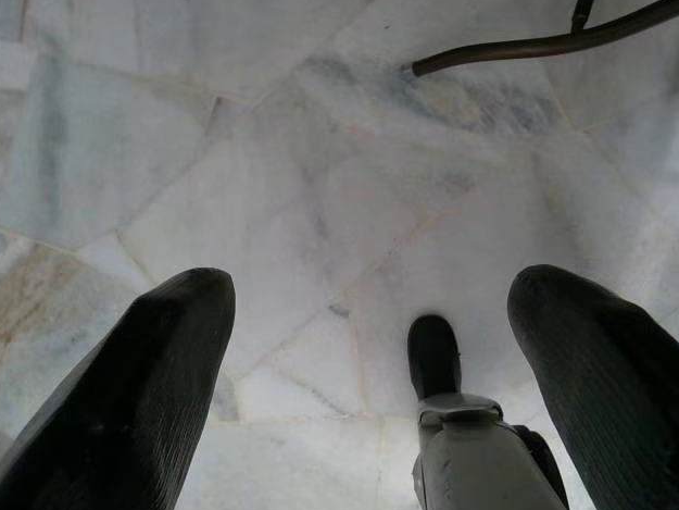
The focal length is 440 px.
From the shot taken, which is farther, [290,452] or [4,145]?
[4,145]

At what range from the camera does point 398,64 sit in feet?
2.204

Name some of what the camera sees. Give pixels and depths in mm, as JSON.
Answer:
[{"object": "pale tiled floor", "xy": [319, 158], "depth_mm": 679}]

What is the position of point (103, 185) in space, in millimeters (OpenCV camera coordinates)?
(-381, -113, 719)

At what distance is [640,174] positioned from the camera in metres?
0.625

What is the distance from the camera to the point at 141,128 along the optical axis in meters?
0.718

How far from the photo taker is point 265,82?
0.697 m

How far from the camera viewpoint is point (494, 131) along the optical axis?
65.0cm

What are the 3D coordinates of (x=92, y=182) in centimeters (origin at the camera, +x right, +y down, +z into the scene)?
(-40.1, -11.8, 72.1)

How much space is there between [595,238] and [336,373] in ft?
1.387

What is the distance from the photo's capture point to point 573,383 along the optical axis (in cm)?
7.5

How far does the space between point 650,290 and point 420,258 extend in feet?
1.066

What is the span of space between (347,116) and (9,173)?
0.571m

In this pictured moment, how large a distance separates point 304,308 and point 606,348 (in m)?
0.612

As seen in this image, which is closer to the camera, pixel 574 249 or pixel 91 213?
pixel 574 249

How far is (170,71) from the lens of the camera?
2.358ft

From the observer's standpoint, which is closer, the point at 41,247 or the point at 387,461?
the point at 387,461

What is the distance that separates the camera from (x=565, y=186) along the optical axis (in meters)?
0.635
